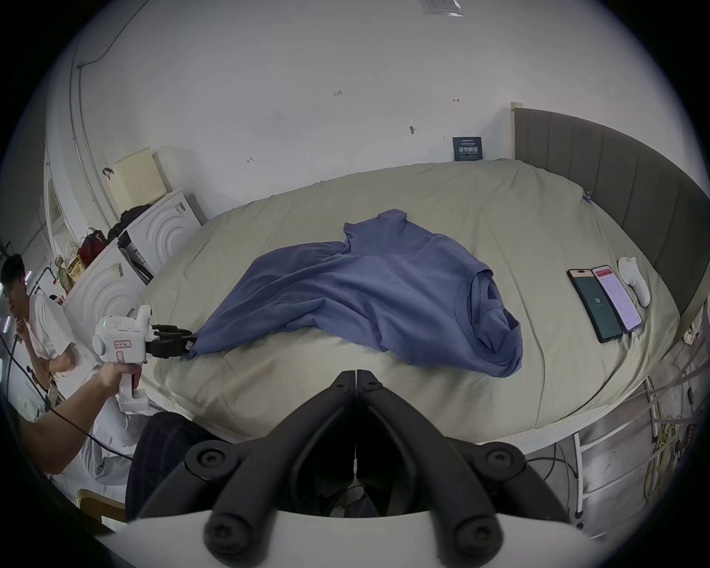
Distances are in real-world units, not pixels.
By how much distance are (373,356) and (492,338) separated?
15.7 centimetres

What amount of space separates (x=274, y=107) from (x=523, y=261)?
133.8 cm

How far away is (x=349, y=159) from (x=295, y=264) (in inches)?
35.57

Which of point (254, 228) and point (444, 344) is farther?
point (254, 228)

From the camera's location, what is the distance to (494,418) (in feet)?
0.577

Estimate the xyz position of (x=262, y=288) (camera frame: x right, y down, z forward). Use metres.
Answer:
(-0.187, 0.008, 0.398)

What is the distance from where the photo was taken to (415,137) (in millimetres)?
927

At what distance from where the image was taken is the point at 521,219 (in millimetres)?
406

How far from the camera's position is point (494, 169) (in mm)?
681

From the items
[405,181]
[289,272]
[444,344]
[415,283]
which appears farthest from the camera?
[405,181]

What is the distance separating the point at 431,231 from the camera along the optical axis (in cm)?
45.4

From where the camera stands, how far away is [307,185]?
1180 mm

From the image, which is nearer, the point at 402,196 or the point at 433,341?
the point at 433,341

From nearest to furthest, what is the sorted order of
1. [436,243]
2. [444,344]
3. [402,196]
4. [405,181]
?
[444,344], [436,243], [402,196], [405,181]

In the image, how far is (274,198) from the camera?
3.454 ft

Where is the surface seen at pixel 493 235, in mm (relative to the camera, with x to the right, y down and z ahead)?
(309, -108, 394)

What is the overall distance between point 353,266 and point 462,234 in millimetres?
256

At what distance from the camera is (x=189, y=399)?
27.9 centimetres

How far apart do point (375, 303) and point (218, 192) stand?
5.094 ft

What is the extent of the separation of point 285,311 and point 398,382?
22.7cm

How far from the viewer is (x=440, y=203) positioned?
0.544m

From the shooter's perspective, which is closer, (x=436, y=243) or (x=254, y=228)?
(x=436, y=243)

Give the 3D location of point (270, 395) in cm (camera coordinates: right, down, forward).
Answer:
(-12.5, 16.3, 26.4)
